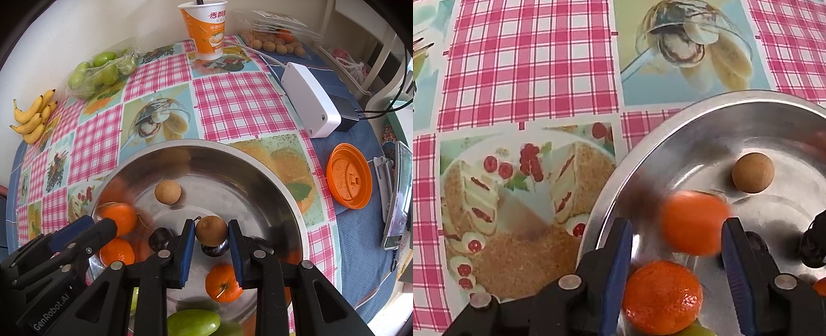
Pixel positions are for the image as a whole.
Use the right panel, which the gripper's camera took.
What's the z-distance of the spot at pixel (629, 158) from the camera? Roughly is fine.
144mm

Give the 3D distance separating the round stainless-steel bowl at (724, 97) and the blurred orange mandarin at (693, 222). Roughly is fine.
71mm

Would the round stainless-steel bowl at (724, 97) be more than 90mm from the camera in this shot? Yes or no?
Yes

